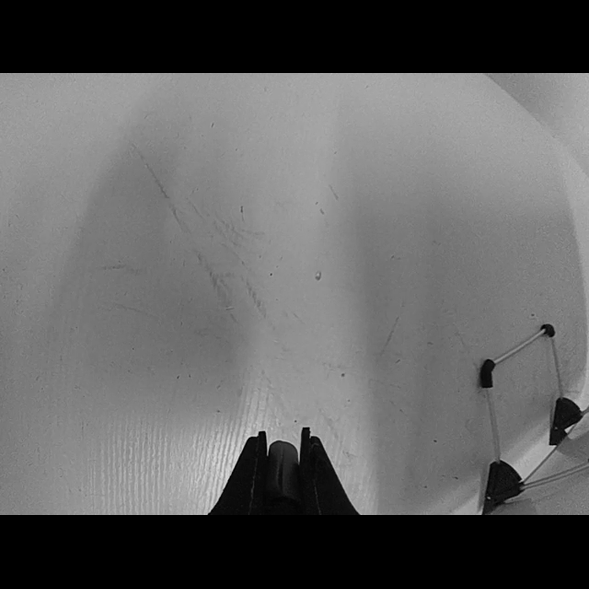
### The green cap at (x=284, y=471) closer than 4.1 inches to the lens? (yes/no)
Yes.

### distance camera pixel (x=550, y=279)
It's roughly 11.8 inches from the lens.

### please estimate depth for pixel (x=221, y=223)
It's about 7.2 inches away.

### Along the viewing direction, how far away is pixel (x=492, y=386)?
The camera is 8.9 inches from pixel (x=492, y=386).

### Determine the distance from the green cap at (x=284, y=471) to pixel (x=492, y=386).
Just about 9.6 inches.

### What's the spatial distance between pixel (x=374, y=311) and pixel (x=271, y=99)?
My estimate is 6.8 inches.

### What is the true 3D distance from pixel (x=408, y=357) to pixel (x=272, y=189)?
roughly 5.9 inches

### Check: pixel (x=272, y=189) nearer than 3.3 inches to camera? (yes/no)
No.

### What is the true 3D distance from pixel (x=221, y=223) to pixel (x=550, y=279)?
They're about 15.4 inches apart.

